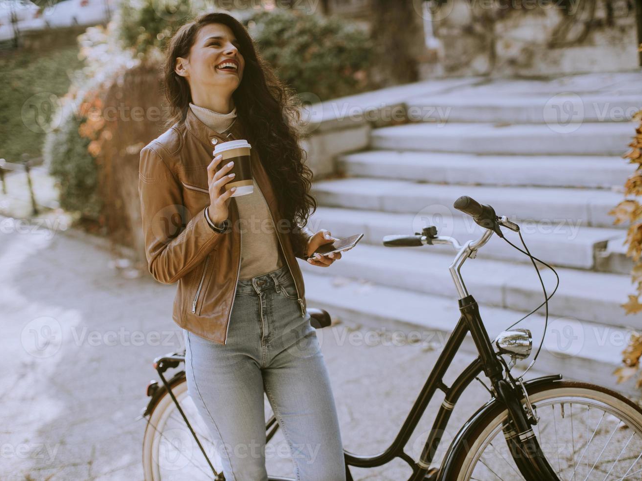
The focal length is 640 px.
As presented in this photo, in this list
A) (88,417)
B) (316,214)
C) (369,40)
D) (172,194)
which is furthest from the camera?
(369,40)

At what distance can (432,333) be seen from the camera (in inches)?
178

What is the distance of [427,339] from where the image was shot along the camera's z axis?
454cm

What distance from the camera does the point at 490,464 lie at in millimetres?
3079

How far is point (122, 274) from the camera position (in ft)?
22.8

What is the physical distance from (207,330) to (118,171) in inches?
197

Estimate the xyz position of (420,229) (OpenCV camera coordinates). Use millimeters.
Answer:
(898, -100, 5746)

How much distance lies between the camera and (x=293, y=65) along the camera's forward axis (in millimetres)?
9778

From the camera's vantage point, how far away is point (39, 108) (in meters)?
9.98

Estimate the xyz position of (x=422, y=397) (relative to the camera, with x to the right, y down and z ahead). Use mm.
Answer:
(359, 559, 2265)

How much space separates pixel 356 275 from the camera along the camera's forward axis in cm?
558

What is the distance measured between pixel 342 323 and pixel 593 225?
2.03 meters

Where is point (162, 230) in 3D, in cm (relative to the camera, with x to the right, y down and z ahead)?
(-50, -3, 202)

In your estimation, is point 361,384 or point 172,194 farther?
point 361,384

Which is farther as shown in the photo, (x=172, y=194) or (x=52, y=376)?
(x=52, y=376)

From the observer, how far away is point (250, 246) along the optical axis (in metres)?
2.12

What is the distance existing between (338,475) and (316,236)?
82cm

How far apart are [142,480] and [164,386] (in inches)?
47.0

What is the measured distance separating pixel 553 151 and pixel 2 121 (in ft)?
19.8

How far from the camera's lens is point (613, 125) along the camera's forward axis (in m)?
5.48

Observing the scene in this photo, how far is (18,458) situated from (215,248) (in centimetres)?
245

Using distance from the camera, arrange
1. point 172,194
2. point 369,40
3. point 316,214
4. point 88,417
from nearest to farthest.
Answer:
point 172,194 → point 88,417 → point 316,214 → point 369,40

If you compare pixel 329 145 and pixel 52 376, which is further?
pixel 329 145
